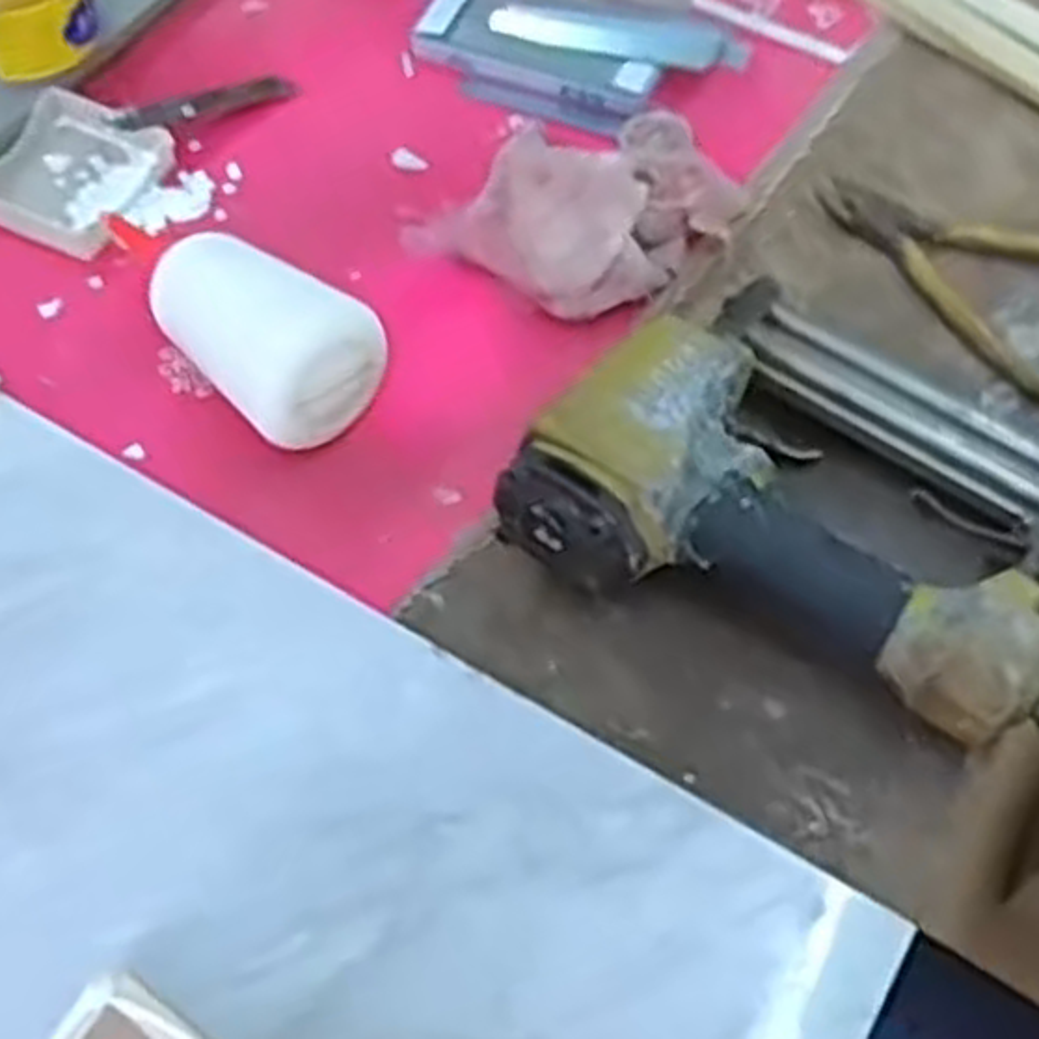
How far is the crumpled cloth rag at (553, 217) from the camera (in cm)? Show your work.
Edges: (404, 239), (744, 192)
Physical size ≈ 15.3 cm
Size in pixels = √((744 - 404)² + (239 - 192)²) = 343 px
Focal length ≈ 1320 px
Distance from the camera = focal length · physical size / size in pixels = 1320 · 15.3 / 343 = 58.9 cm
